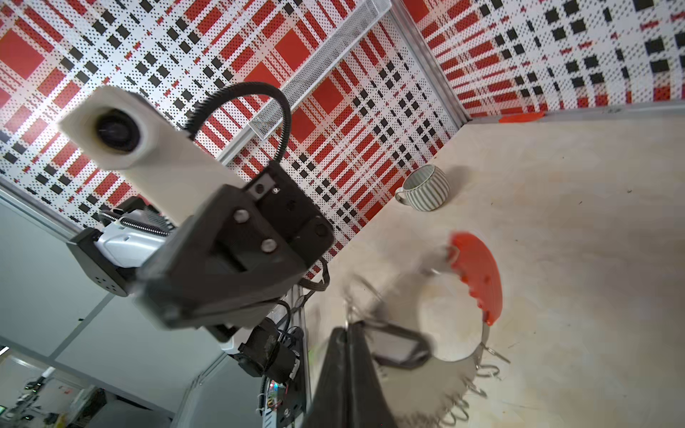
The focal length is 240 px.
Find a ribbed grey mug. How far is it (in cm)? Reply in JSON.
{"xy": [424, 190], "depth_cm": 53.4}
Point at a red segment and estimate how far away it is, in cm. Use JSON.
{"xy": [291, 48], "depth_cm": 65.0}
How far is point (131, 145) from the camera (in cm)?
12.8
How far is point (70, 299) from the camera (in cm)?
71.6
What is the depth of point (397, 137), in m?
0.78
